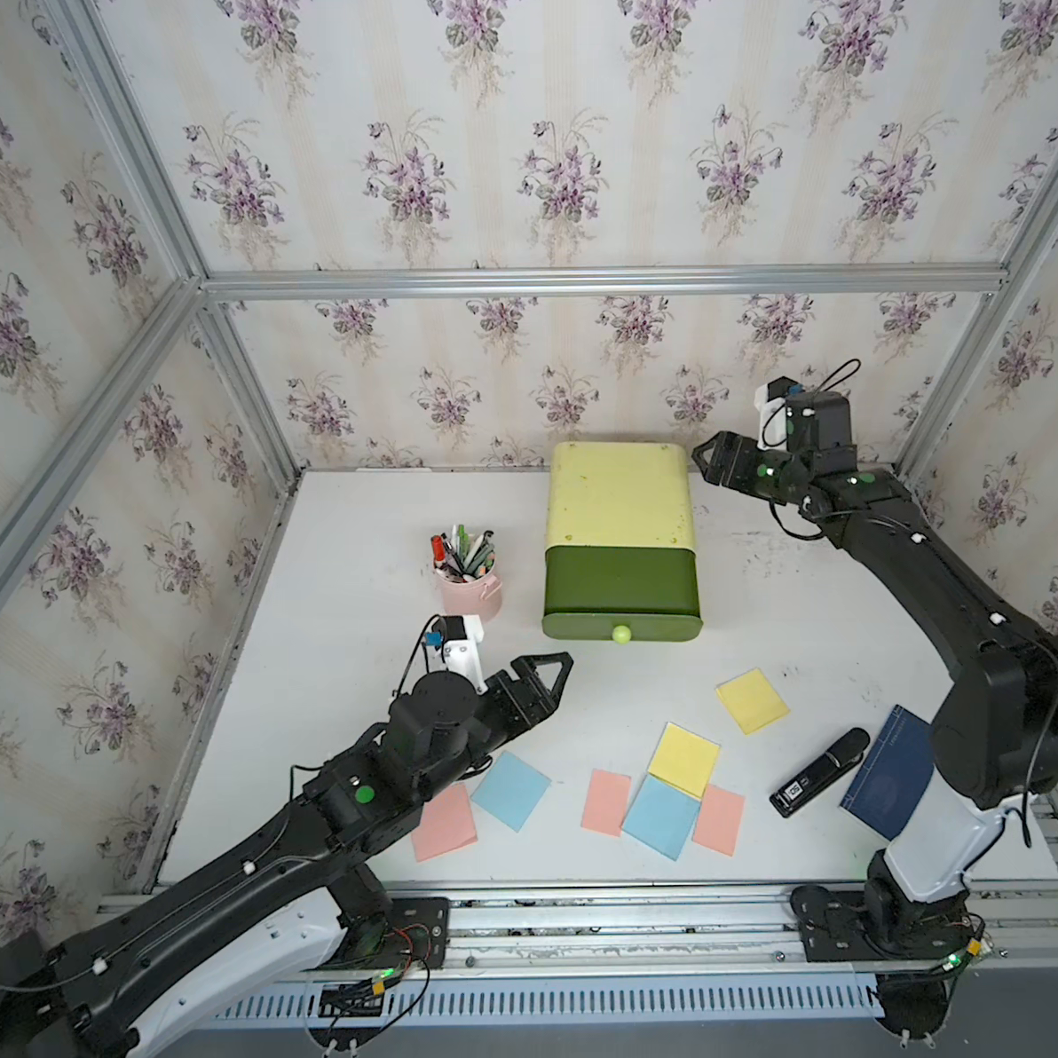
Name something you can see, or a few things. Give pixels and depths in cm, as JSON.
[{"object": "dark blue notebook", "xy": [889, 780], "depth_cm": 85.5}, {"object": "pens in cup", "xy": [457, 554], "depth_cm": 98.4}]
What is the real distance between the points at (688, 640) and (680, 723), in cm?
15.5
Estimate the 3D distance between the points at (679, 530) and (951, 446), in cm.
65.2
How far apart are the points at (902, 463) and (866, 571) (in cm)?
75.2
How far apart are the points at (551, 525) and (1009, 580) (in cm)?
74.4
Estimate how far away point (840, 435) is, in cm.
66.7
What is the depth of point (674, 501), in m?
0.898
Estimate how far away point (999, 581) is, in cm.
104.2
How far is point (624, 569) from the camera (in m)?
0.870
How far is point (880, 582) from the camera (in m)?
0.603
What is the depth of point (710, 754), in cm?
88.3
